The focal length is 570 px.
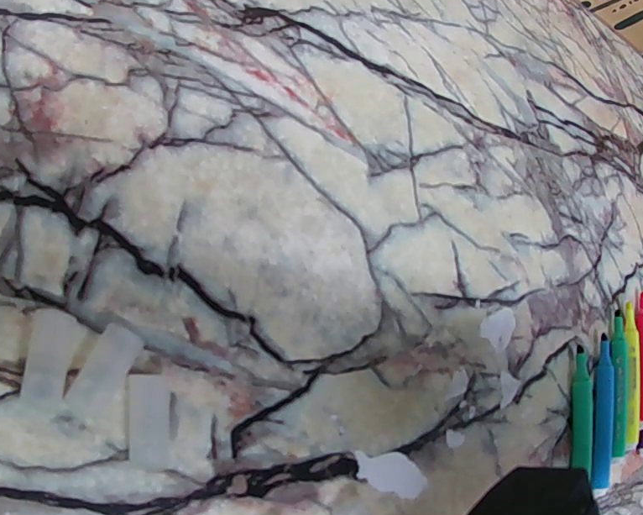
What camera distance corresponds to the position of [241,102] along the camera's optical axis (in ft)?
0.839

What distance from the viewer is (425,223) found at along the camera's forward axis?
305 mm

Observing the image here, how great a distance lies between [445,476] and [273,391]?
4.56 inches

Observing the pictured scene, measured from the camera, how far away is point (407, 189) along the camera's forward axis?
0.996ft

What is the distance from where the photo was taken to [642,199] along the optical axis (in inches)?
20.14

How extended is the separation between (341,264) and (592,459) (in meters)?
0.265

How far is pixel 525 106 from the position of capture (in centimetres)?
40.3

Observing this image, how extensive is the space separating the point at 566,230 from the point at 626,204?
0.146 m

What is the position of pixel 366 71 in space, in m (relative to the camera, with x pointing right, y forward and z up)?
(0.028, 0.308, 0.105)

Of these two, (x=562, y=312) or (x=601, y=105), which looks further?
(x=601, y=105)

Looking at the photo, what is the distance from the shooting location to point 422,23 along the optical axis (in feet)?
1.160

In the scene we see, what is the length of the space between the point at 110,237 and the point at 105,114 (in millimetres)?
54

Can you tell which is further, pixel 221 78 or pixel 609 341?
pixel 609 341

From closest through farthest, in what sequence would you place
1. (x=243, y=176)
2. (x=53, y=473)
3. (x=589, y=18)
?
(x=53, y=473) < (x=243, y=176) < (x=589, y=18)

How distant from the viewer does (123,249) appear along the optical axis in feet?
0.689

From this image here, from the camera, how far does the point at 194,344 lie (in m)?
0.218

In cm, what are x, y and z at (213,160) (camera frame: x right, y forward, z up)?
(-4.7, 24.1, 4.3)

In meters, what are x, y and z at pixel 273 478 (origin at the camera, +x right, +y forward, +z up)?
(-0.019, 0.224, -0.093)

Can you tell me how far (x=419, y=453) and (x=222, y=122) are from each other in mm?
188

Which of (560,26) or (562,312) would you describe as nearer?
(562,312)

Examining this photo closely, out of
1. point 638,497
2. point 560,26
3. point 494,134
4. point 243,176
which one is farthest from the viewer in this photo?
point 560,26

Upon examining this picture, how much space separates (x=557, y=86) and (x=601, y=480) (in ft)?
1.070

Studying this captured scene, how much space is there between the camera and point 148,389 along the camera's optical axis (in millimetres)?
200
